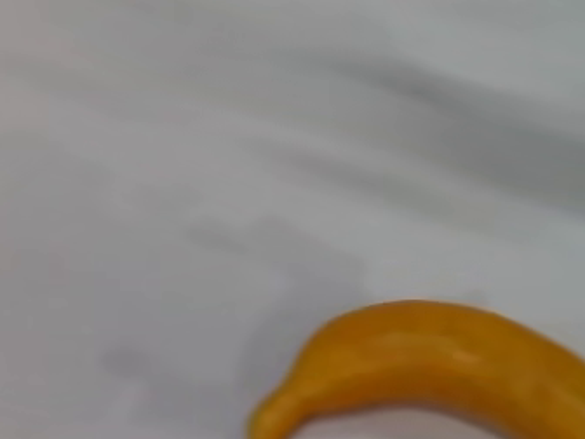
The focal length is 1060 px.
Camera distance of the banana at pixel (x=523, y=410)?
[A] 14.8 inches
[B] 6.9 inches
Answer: A
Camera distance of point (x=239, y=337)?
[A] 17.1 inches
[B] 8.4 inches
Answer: A
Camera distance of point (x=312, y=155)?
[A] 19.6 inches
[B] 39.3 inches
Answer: A
